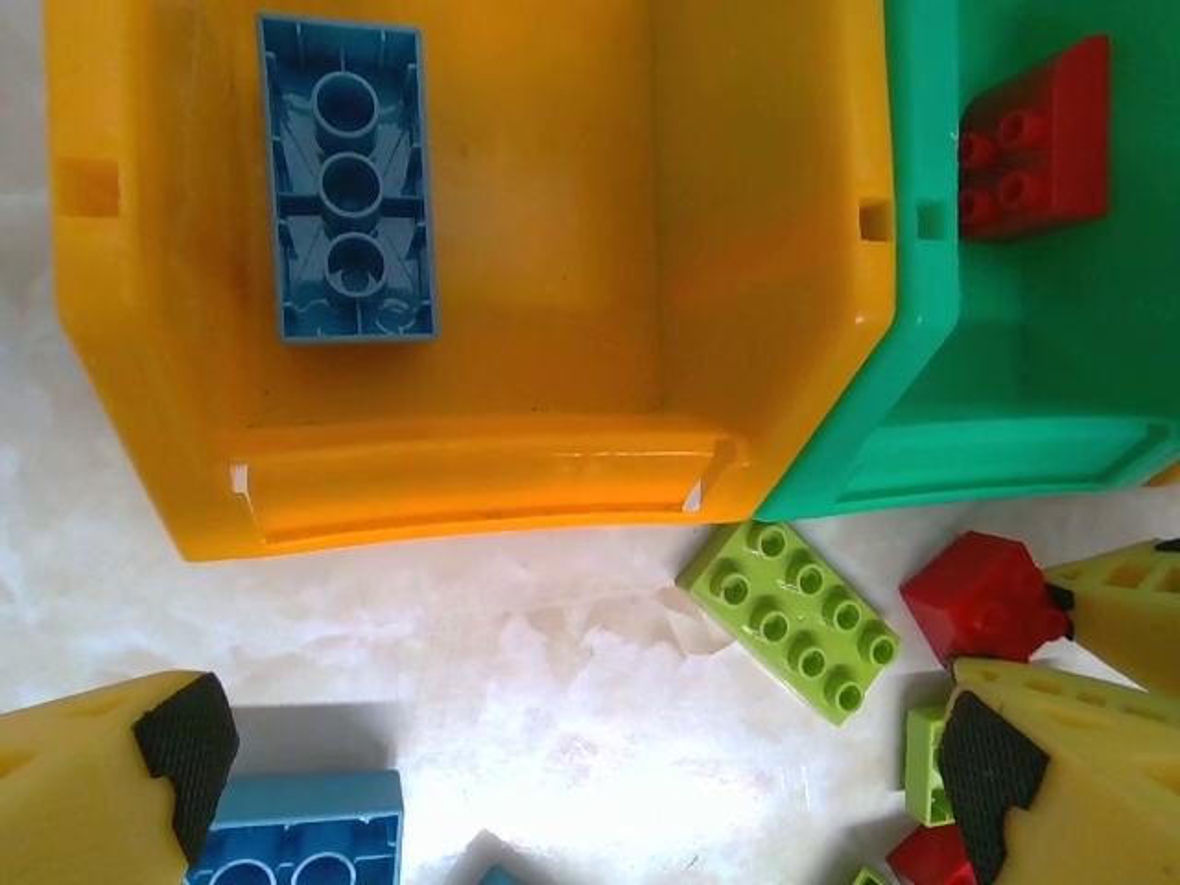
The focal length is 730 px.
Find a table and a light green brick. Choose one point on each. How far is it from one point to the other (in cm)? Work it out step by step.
Table: pixel (552, 683), depth ≈ 18.9 cm
Light green brick: pixel (793, 618), depth ≈ 19.7 cm
Offset in the image plane ≈ 6.7 cm
Depth offset = 19.7 - 18.9 = 0.8 cm
Distance = √(offset in the image plane² + depth offset²) = √(6.7² + 0.8²) = 6.7 cm
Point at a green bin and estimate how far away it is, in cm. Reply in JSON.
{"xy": [959, 423], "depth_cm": 16.4}
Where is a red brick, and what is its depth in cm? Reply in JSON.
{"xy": [1038, 137], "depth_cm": 19.0}
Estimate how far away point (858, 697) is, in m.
0.200
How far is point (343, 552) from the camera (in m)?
0.173
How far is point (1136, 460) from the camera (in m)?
0.188
